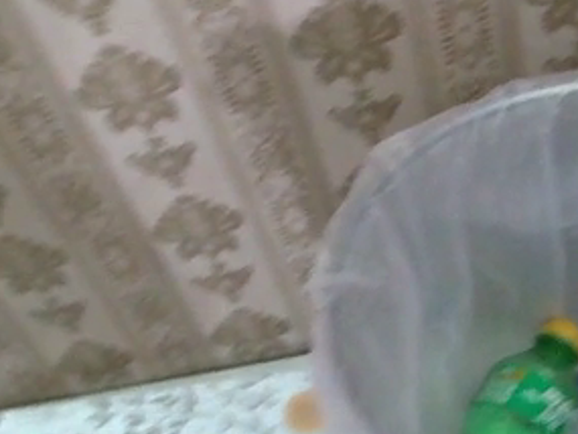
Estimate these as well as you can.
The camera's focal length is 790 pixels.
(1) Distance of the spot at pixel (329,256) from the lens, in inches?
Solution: 14.8 in
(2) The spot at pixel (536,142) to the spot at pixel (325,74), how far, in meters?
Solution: 0.137 m
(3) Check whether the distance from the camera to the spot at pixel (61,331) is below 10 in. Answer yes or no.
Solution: no
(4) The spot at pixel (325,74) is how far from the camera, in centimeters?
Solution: 49.5 cm
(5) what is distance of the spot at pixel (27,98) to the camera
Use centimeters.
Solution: 49.9 cm
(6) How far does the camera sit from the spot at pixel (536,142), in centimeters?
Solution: 43.7 cm
